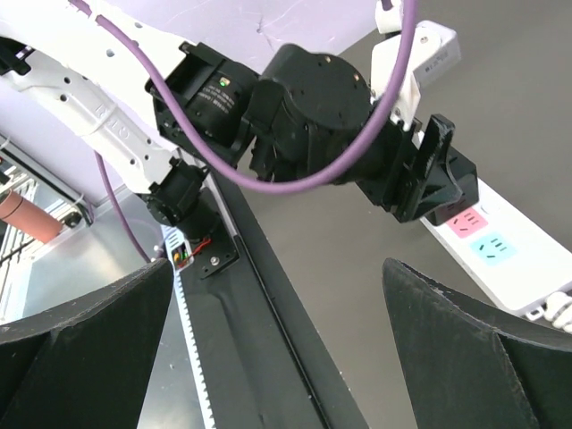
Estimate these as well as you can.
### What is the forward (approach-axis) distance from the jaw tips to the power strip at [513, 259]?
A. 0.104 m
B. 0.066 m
A

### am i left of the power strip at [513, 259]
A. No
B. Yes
B

